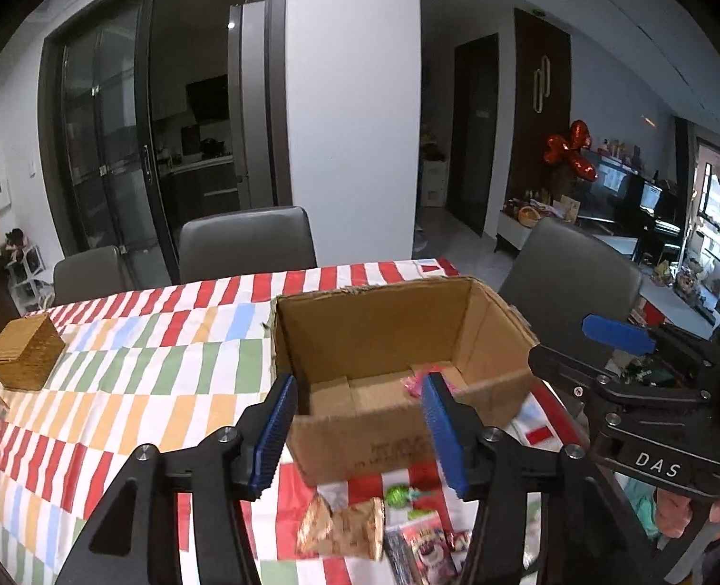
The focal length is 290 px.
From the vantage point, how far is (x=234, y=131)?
1281 mm

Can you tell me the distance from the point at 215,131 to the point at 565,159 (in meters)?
3.708

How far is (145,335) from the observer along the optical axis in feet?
1.509

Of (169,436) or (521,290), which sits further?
(521,290)

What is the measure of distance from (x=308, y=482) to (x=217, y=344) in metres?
0.297

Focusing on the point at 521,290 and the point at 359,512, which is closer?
the point at 359,512

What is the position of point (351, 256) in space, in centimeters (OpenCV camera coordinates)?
(-4.3, -18.8, 152.5)

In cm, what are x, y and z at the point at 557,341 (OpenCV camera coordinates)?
(53.0, 12.6, 64.6)

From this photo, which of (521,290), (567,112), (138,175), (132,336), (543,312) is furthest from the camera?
(567,112)

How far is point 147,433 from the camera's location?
289mm

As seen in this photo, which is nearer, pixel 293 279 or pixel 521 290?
pixel 293 279

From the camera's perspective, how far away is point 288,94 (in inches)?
40.46

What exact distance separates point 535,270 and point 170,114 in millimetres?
3909

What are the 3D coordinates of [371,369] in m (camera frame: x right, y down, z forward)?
(0.015, 0.101, 0.378)

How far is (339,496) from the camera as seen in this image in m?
0.252

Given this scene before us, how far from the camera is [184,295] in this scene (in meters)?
0.575

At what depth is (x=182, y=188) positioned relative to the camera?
9.241 ft

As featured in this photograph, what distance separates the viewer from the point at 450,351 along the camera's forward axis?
1.295 feet

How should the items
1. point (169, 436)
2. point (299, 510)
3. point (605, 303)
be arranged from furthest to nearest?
point (605, 303), point (169, 436), point (299, 510)

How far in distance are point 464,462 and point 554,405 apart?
383 millimetres

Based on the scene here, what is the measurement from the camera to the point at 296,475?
0.892 feet

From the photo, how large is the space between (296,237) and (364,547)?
686 millimetres

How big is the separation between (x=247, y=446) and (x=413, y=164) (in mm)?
1424
